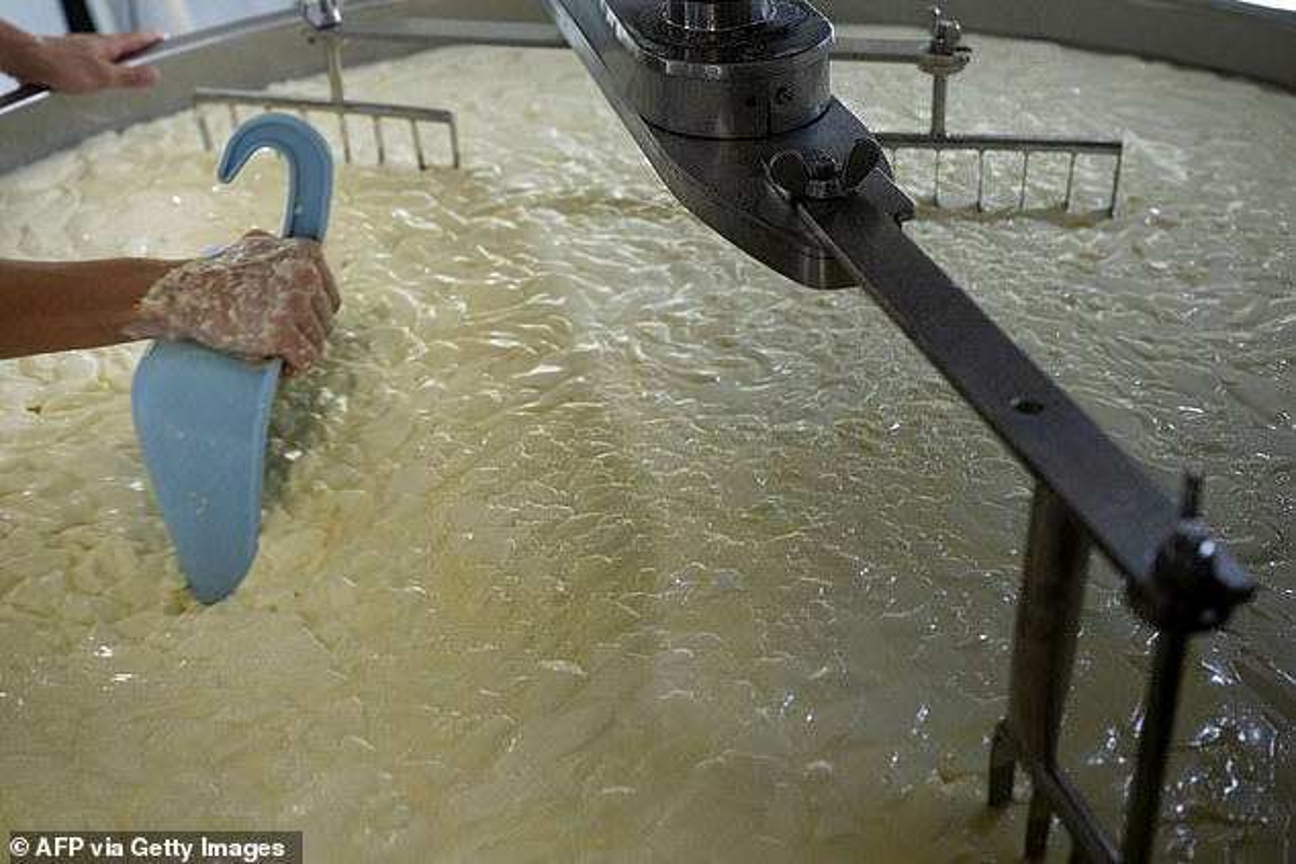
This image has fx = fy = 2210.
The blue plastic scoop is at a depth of 1.3m.
